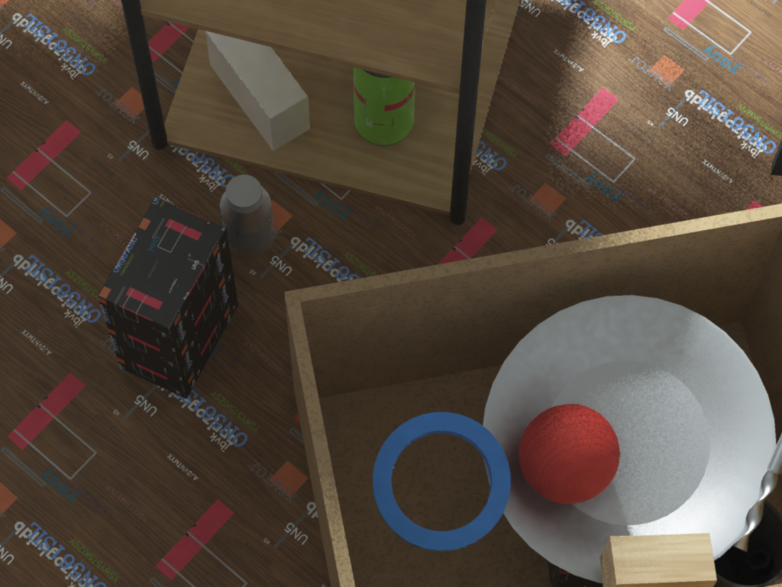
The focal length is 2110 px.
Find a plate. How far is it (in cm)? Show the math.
Position in the image: (658, 419)
Edges: (507, 459), (770, 405)
Size in the image = √((770 - 507)² + (459 - 405)²) = 268 px
Physical size ≈ 20.6 cm
Depth = focal length × physical size / size in the image = 2110 × 20.6 / 268 = 162.2 cm
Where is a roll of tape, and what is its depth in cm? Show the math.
Position in the image: (491, 459)
Edges: (441, 412), (441, 550)
Size in the image = 550 - 412 = 138 px
Physical size ≈ 10.4 cm
Depth = focal length × physical size / size in the image = 2110 × 10.4 / 138 = 159.0 cm
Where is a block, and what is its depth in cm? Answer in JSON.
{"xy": [260, 87], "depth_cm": 182.9}
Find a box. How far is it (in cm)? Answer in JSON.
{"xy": [169, 297], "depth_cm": 165.4}
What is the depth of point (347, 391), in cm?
178.9
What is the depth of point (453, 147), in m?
1.878
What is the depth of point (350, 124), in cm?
188.6
